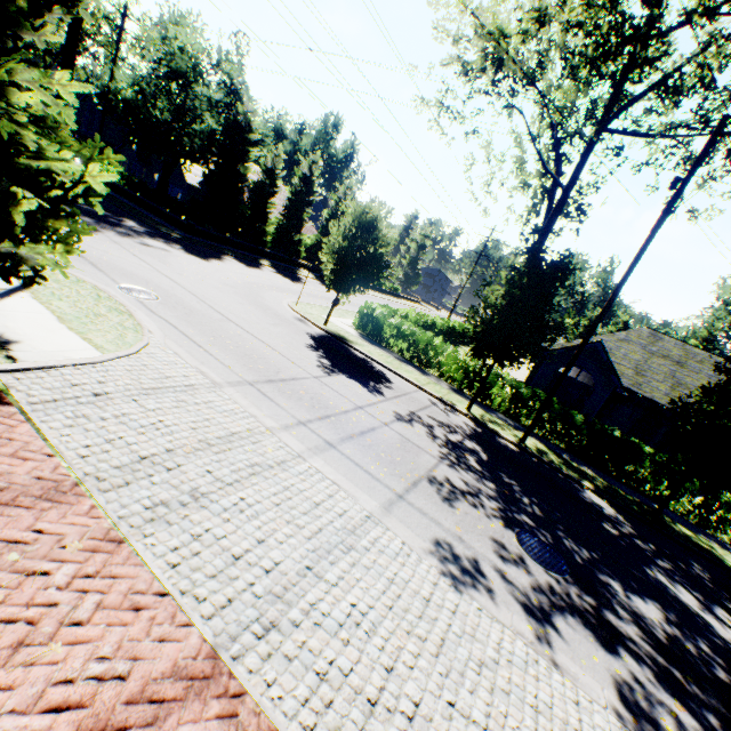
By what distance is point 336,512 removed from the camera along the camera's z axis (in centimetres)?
600

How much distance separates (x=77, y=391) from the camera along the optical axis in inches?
239

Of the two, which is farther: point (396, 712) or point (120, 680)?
point (396, 712)

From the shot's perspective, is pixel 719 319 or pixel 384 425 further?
pixel 719 319

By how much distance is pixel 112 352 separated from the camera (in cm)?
751

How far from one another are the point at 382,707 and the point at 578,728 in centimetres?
263

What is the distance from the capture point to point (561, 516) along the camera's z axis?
31.9 feet

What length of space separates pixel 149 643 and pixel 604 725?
5.46 m

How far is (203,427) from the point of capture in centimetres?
657

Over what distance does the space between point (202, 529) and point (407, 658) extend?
9.53 ft

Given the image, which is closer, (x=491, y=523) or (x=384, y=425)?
(x=491, y=523)

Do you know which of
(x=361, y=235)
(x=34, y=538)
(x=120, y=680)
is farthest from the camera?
(x=361, y=235)

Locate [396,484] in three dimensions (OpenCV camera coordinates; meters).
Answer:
(0.66, 2.50, 7.67)

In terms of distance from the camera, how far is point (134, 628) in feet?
11.0

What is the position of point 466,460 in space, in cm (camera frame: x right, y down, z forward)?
(290, 273, 1047)

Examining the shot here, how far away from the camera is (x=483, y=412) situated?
15906 mm

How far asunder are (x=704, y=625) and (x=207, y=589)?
10.2 meters

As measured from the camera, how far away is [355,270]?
16484 mm

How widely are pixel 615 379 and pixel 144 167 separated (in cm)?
5384

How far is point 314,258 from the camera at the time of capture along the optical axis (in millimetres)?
42094

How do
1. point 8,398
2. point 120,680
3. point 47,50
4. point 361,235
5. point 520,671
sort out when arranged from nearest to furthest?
point 120,680 < point 520,671 < point 8,398 < point 361,235 < point 47,50

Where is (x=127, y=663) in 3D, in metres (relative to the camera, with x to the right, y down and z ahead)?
(-2.01, 2.52, 3.09)

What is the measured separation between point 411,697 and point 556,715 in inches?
78.9
